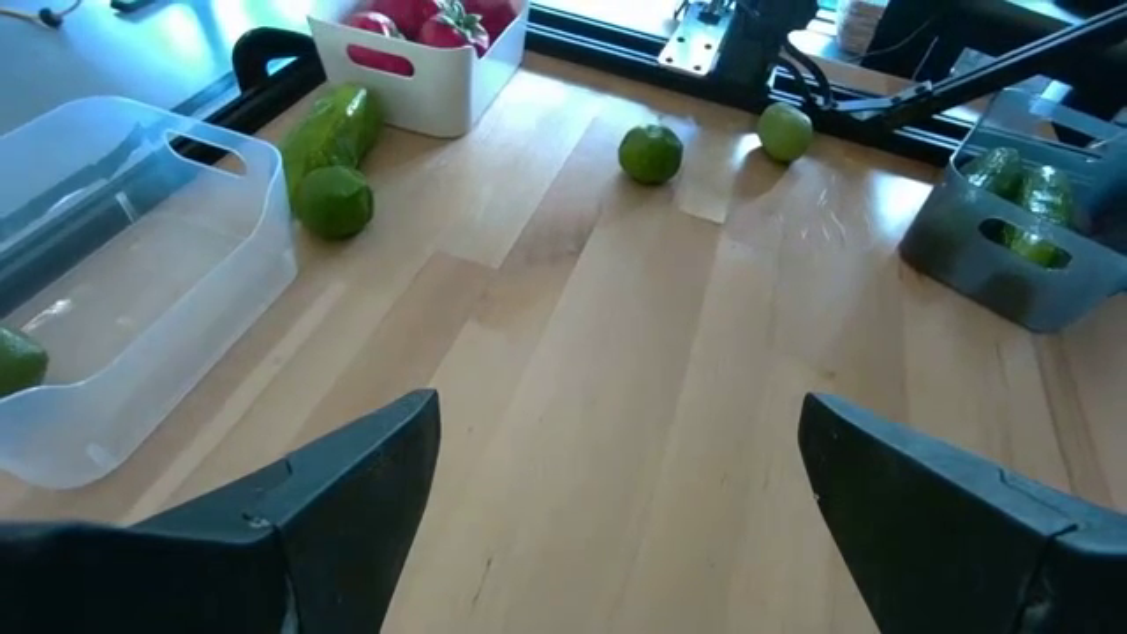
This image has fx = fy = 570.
compared to the red tomato at pixel column 400, row 67, the cucumber at pixel column 992, row 173 is more to the right in this shot.
To place the white basket at pixel column 435, row 99 at the green fruit at pixel column 652, row 150, the robot would have to move it horizontally to the right in the image.
In this shot, the vertical image direction of the cucumber at pixel column 992, row 173 with respect to the red tomato at pixel column 400, row 67 is down.
